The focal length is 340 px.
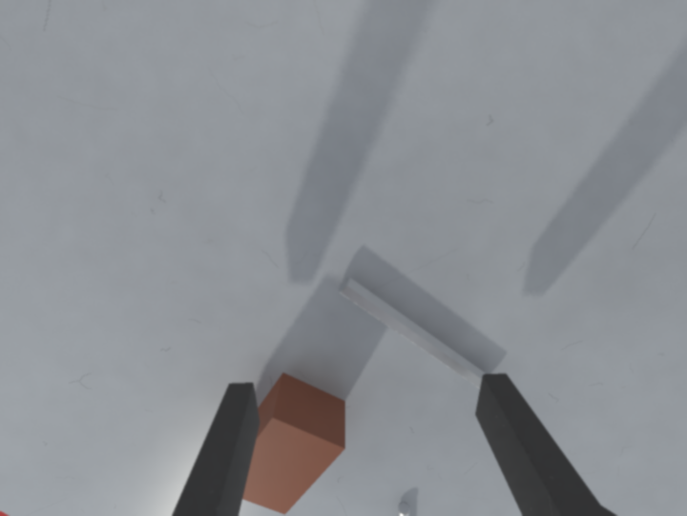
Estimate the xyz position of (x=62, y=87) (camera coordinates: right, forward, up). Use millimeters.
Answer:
(-83, 100, 50)

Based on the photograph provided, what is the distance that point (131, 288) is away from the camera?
0.13 m

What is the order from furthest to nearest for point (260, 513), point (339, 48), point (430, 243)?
point (260, 513), point (430, 243), point (339, 48)

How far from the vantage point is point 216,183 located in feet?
0.37

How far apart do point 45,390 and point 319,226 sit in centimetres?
14.4

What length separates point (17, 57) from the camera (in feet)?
0.32

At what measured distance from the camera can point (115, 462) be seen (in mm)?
169

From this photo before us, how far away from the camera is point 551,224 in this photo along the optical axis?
0.12 m

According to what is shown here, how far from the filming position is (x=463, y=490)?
176 mm

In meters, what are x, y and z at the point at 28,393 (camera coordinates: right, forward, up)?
(-0.139, 0.150, -0.060)

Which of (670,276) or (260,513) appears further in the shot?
(260,513)

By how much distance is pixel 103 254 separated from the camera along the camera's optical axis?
0.401 ft

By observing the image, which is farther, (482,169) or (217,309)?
(217,309)

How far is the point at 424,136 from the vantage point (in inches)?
4.14

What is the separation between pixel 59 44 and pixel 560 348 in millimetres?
199

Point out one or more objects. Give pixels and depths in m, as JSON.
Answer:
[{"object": "block", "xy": [294, 442], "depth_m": 0.129}]

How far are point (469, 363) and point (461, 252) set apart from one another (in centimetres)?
4.8

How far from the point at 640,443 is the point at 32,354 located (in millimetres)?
275
